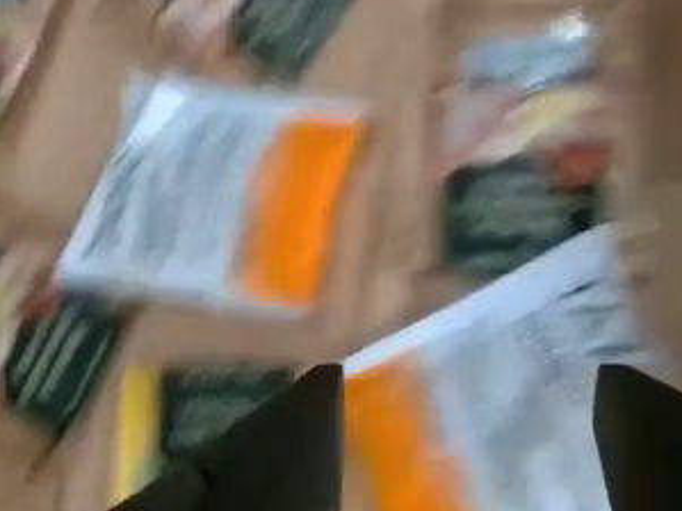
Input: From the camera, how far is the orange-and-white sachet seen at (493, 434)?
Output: approximately 6.9 in
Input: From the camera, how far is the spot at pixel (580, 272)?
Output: approximately 7.0 in
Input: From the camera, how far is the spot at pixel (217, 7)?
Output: approximately 9.3 in
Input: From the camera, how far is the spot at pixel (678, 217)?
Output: approximately 7.0 in
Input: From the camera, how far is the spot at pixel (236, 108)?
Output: approximately 8.9 in
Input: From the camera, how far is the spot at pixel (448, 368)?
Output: approximately 7.2 in
